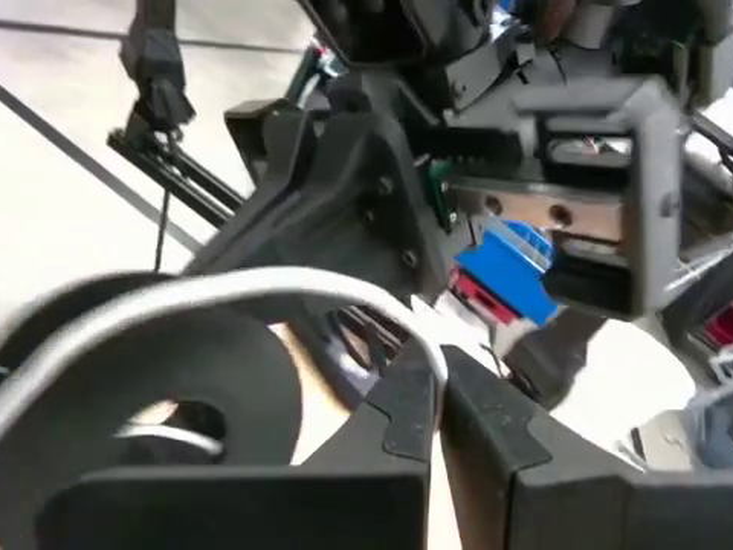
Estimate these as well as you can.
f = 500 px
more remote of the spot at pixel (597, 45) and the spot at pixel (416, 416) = the spot at pixel (597, 45)
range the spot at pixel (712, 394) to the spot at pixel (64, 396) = 95 inches
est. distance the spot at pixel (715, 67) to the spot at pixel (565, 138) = 5 inches
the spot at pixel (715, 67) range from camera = 7 inches
